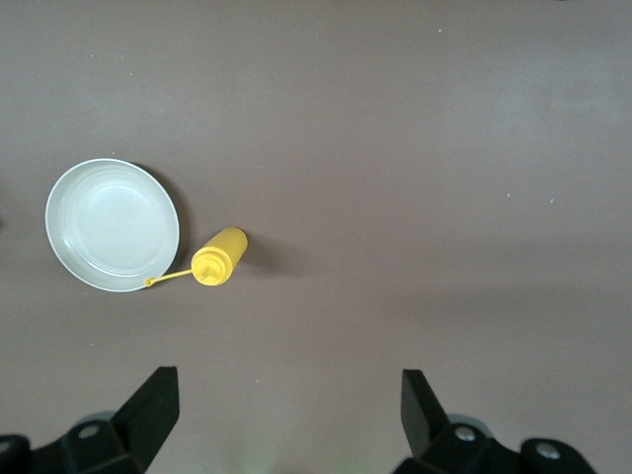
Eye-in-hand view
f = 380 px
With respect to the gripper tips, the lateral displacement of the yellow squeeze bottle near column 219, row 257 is 0.099 meters to the left.
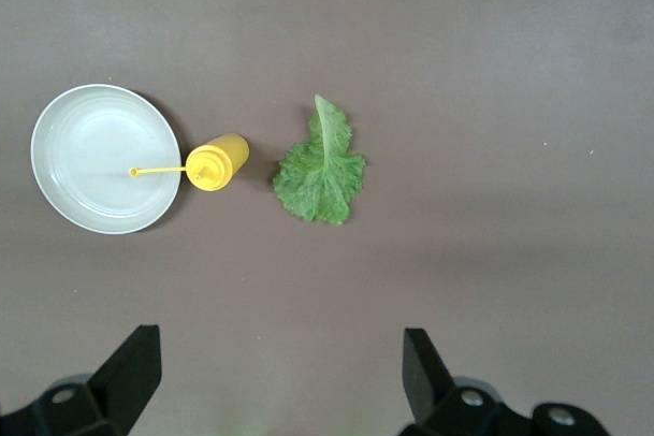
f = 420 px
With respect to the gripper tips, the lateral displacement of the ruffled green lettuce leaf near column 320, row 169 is 0.024 meters to the right.
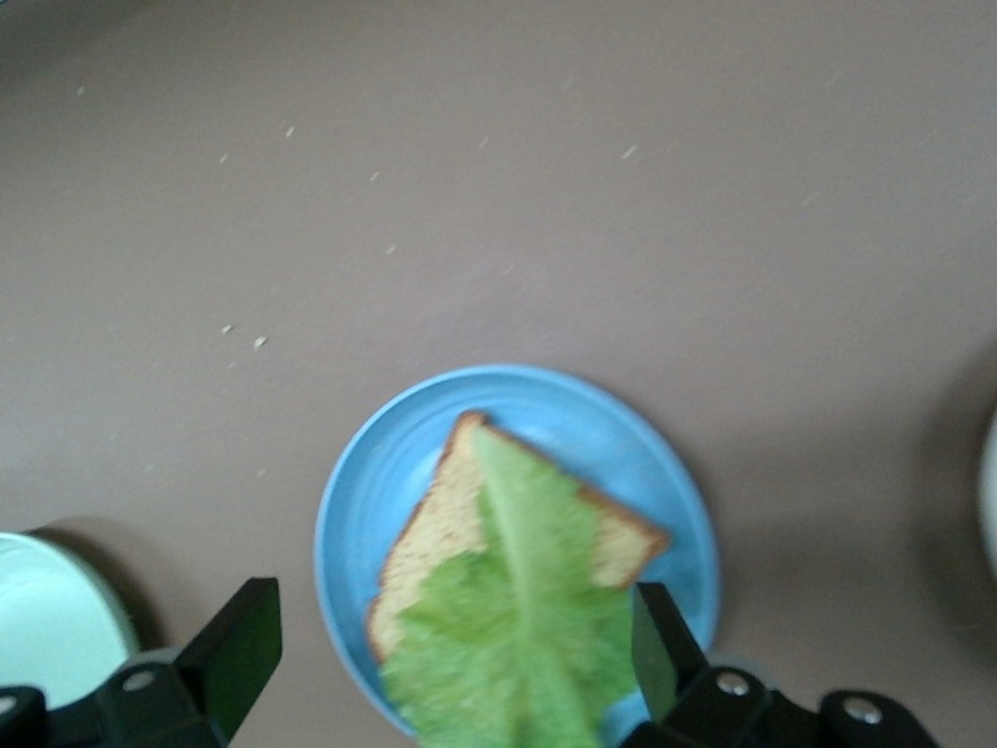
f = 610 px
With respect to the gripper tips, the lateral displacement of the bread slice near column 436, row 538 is 0.020 meters to the left.
